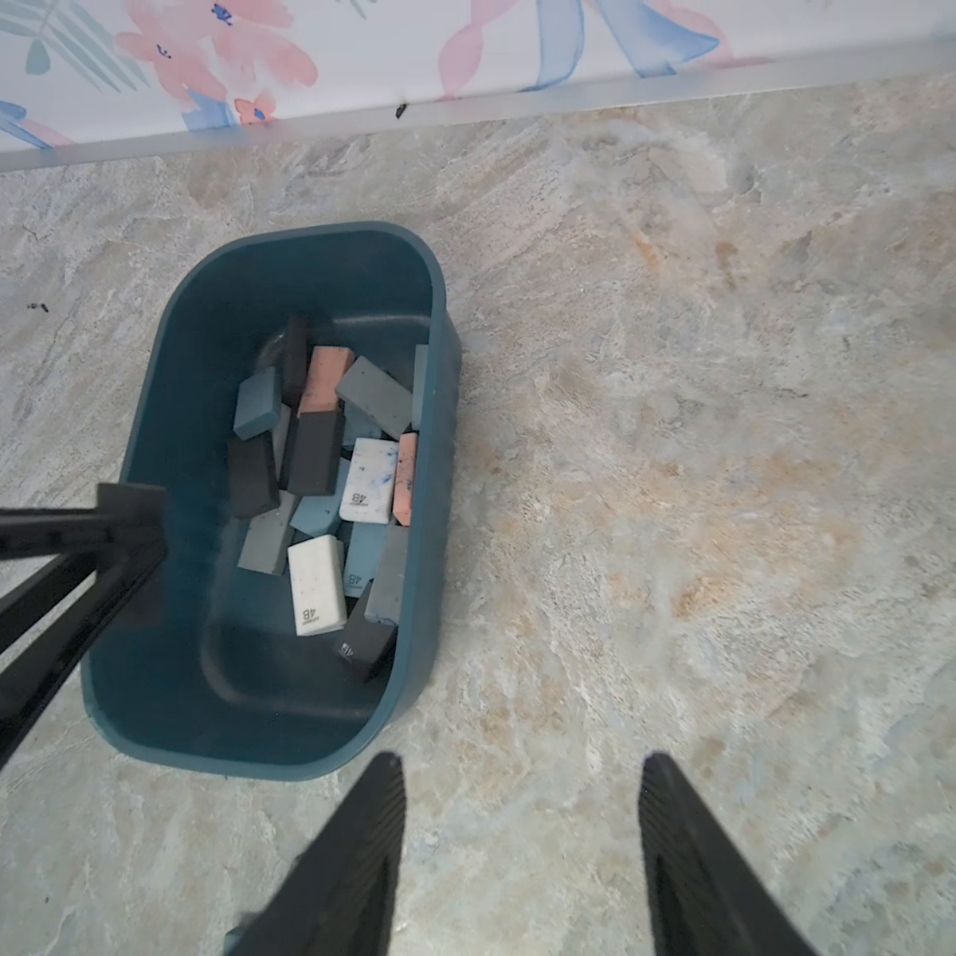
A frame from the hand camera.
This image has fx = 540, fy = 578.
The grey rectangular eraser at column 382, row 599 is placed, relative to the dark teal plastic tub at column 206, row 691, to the right in this shot.
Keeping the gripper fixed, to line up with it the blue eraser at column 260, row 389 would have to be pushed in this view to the right.
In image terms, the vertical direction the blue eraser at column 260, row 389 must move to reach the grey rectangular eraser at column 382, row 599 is down.
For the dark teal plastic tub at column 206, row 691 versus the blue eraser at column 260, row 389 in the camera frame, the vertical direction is down.
